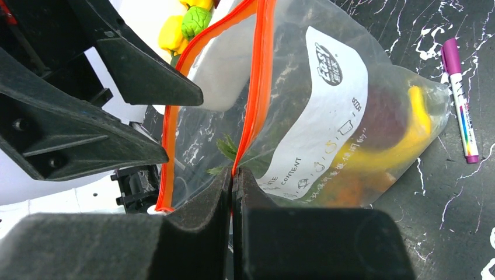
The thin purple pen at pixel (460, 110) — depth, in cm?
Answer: Maybe 27.4 cm.
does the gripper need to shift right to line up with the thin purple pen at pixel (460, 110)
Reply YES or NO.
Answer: YES.
